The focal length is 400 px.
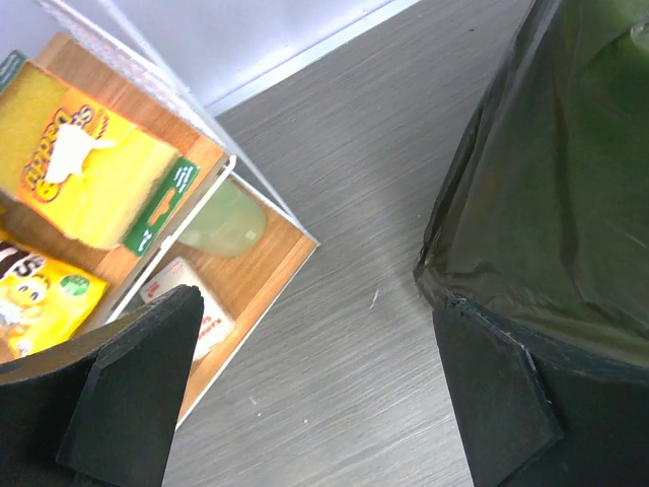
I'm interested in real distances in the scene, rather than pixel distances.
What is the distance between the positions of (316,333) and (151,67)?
345mm

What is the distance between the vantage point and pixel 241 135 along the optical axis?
548 mm

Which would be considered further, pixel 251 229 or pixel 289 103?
pixel 289 103

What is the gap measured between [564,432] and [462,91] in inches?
19.91

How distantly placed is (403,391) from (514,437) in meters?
0.376

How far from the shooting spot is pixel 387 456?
1.409 feet

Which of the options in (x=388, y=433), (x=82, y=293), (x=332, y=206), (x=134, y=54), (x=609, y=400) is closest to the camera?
(x=609, y=400)

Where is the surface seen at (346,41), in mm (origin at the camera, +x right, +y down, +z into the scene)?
(29, -285, 552)

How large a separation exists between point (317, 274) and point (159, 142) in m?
0.293

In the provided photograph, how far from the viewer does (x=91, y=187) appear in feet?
0.700

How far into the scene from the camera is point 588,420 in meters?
0.063

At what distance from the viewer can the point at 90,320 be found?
0.249 m

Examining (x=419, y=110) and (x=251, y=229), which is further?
(x=419, y=110)

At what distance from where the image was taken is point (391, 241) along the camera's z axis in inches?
18.84

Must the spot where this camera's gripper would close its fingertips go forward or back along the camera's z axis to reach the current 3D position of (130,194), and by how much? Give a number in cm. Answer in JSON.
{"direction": "forward", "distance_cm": 7.0}

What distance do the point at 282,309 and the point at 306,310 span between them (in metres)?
0.031

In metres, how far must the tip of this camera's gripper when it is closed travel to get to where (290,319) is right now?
0.342

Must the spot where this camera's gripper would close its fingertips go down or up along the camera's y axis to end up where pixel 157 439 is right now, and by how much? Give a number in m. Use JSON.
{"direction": "down", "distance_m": 0.035}

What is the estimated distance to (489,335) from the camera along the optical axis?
9.9 cm

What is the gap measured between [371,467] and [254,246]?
11.25 inches

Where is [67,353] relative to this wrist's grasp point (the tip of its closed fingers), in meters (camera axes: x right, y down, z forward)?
(-0.051, 0.005, -0.066)

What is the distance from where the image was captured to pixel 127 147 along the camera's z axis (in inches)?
8.47

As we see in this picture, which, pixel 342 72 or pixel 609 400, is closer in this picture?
pixel 609 400

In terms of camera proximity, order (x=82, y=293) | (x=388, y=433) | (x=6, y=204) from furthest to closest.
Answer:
(x=388, y=433)
(x=6, y=204)
(x=82, y=293)

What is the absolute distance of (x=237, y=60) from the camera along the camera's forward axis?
54.2cm

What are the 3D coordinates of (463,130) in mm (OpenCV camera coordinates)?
(171, -142, 489)

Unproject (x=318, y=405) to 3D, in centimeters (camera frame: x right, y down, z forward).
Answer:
(-0.8, 18.3, 45.4)
